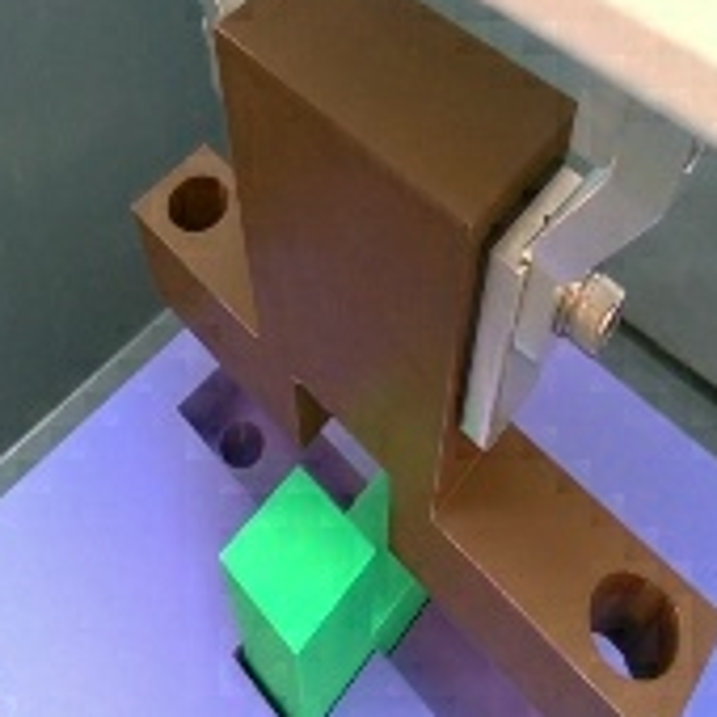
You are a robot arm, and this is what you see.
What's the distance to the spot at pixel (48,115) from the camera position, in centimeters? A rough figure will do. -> 29cm
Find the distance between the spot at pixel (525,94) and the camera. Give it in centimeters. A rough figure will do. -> 11cm
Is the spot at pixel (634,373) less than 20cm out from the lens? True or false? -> false
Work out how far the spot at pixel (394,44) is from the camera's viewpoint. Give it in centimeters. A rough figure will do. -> 12cm
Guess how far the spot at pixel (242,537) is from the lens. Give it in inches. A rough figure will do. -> 7in
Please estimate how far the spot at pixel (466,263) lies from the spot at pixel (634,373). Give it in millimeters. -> 270mm
